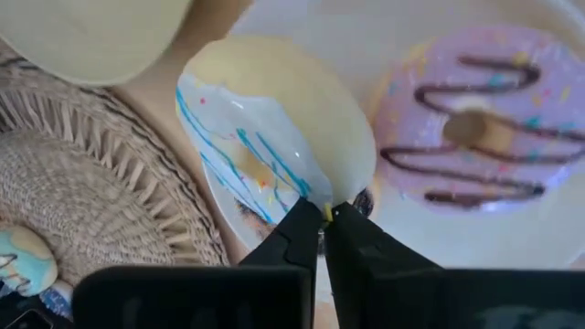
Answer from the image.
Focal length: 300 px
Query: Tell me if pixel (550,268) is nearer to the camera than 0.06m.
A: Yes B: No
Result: B
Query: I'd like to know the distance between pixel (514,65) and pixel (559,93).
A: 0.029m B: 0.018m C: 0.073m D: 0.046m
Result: B
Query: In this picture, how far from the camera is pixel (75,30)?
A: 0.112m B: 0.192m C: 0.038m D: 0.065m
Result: B
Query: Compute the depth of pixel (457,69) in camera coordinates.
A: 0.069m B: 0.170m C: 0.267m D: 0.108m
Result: D
